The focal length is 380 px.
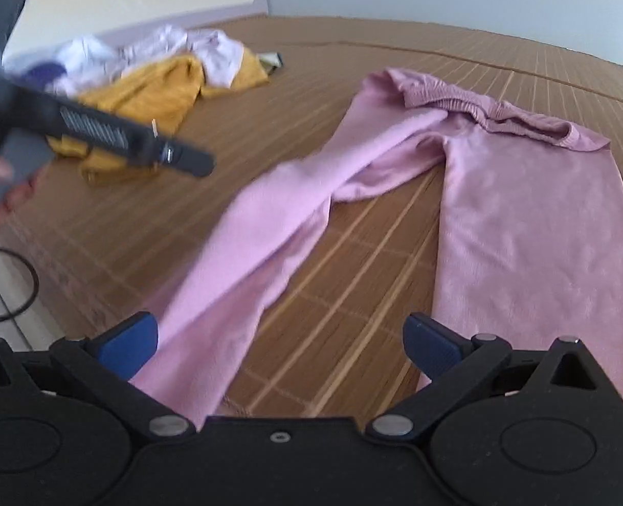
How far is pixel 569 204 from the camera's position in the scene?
27.2 cm

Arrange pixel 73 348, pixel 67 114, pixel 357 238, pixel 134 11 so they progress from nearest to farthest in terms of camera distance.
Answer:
pixel 73 348
pixel 67 114
pixel 357 238
pixel 134 11

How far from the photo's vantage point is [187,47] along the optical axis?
548 millimetres

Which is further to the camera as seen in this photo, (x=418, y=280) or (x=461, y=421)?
(x=418, y=280)

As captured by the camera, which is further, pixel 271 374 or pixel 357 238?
pixel 357 238

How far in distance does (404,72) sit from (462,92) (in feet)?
0.249

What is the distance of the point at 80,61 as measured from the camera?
66.3cm

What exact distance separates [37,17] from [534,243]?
1.579 metres

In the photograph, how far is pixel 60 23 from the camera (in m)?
0.997

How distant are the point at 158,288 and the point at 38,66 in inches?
29.82

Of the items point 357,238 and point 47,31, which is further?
point 47,31

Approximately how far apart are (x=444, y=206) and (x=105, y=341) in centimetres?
25.5

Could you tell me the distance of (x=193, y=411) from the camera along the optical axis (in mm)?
173

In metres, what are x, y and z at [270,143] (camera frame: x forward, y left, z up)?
(0.387, 0.043, 0.115)

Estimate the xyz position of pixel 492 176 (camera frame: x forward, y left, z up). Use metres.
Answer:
(0.313, -0.165, 0.066)

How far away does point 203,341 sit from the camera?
0.677 ft

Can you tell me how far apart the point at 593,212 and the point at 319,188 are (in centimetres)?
23.9

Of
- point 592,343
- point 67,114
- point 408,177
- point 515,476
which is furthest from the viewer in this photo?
point 408,177

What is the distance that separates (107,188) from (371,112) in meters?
0.310

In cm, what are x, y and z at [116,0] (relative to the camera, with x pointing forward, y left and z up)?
(114.8, 77.9, 102.8)

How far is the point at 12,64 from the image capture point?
2.735ft

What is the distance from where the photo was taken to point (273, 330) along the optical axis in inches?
8.42

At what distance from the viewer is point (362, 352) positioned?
200 millimetres
